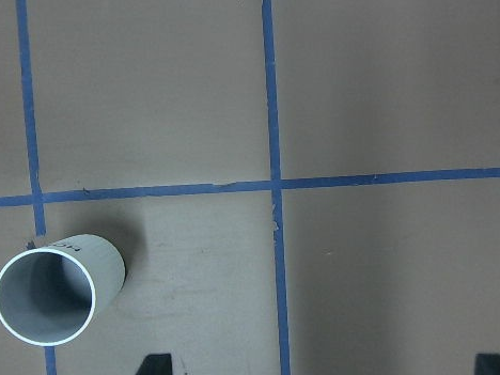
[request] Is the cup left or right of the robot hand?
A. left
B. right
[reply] A.
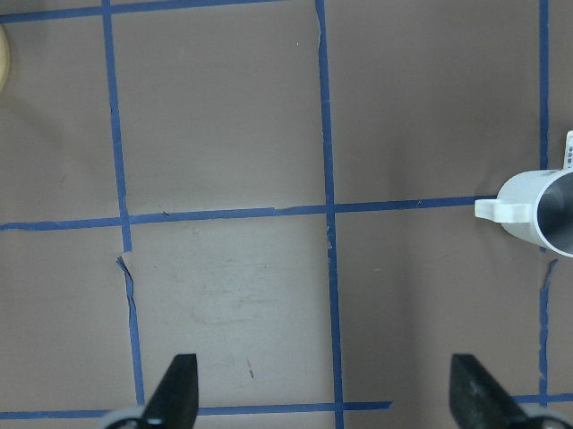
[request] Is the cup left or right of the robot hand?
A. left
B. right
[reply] B.
